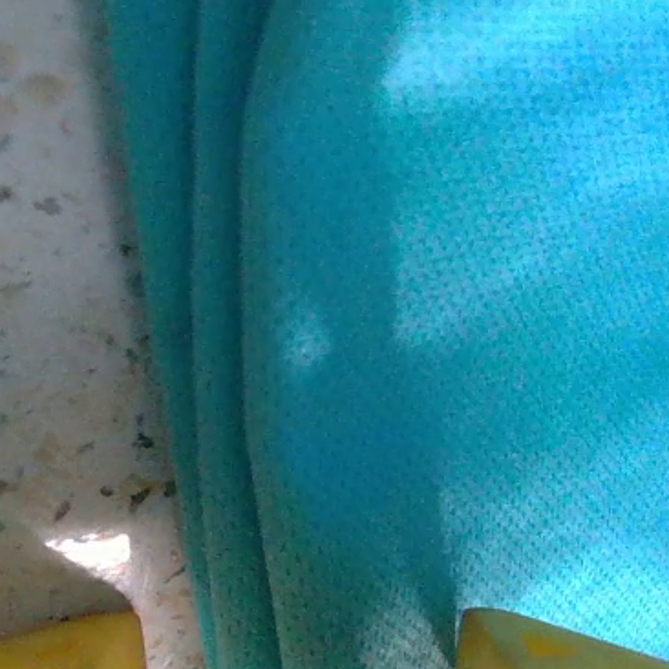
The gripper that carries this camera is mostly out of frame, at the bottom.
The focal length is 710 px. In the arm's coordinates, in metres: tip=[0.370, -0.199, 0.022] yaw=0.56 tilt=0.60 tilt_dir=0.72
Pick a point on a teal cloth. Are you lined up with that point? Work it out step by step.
Teal cloth: pixel (503, 225)
Where the gripper would land if it went straight down: (296, 646)
Gap right in the image ≈ 0.027 m
Gap up in the image ≈ 0.053 m
Image right, in the arm's axes = (cos(yaw), sin(yaw)) = (cos(0.56), sin(0.56)) = (0.847, 0.531)
Image up, in the arm's axes = (-sin(yaw), cos(yaw)) = (-0.531, 0.847)
Move = gap right × image right + gap up × image up = 0.027 × (0.847, 0.531) + 0.053 × (-0.531, 0.847) = (-0.005, 0.059) m
Goal = tip + move = (0.370, -0.199) + (-0.005, 0.059) = (0.365, -0.140) m
Length of the move = √((-0.005)² + 0.059²) = 0.059 m
Lined up (within 0.02 m)? 0.059 ≥ 0.02, so no
